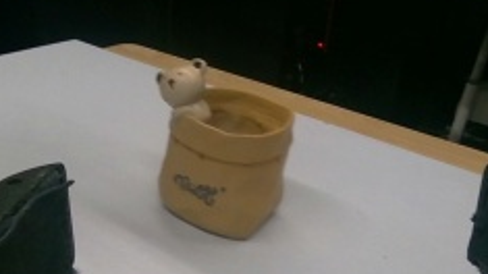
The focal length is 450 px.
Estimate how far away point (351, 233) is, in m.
0.309
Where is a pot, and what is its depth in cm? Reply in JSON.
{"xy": [225, 160], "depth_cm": 26.5}
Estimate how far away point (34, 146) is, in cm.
37.9
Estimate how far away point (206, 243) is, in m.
0.288
